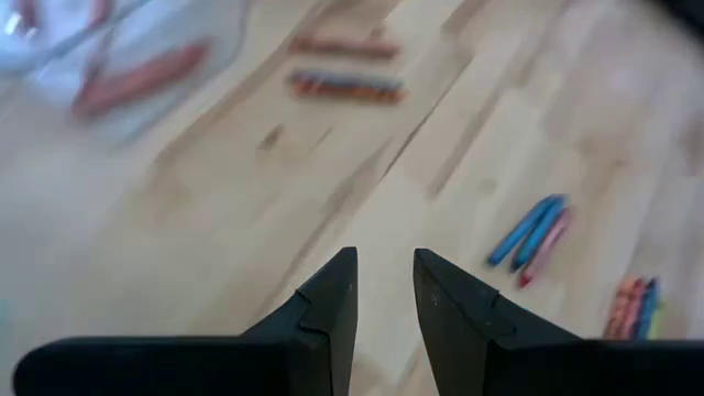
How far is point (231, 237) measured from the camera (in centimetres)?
23.4

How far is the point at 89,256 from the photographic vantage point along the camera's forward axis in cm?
20.9

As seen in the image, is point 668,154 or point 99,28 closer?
point 99,28

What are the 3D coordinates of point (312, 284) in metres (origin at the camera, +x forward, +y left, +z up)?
(0.079, 0.009, -0.018)

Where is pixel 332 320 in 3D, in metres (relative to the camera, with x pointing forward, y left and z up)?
(0.063, 0.004, -0.021)

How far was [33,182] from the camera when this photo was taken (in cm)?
21.3

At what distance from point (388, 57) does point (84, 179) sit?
24.7cm

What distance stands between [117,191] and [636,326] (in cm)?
40.2

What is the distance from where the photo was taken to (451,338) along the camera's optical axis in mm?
77

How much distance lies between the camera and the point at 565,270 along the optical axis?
0.969ft

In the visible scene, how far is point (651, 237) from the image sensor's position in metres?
0.332

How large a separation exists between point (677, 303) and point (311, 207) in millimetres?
336

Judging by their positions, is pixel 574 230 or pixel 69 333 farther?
pixel 574 230

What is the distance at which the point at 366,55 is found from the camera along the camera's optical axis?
1.008 ft

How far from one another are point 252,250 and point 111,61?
16.5 cm

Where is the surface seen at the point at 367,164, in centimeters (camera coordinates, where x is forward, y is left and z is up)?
(27.7, -1.0, 2.8)

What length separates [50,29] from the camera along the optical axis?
241mm

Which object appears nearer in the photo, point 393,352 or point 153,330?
point 153,330

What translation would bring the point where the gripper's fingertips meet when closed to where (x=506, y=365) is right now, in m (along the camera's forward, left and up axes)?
(-0.054, -0.014, -0.007)

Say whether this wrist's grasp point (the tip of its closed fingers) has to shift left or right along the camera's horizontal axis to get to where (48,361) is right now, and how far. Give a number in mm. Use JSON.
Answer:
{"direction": "left", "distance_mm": 40}

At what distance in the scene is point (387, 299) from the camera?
0.816 ft

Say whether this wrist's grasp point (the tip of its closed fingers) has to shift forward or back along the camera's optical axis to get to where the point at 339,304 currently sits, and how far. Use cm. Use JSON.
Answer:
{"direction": "back", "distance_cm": 4.1}

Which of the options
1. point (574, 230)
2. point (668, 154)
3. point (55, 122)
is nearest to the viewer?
point (55, 122)

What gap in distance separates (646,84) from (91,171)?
54.1 cm

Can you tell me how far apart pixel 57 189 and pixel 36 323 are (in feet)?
0.255

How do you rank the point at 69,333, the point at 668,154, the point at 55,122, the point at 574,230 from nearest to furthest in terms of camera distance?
the point at 69,333
the point at 55,122
the point at 574,230
the point at 668,154

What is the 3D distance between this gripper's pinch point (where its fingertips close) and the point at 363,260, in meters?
0.145
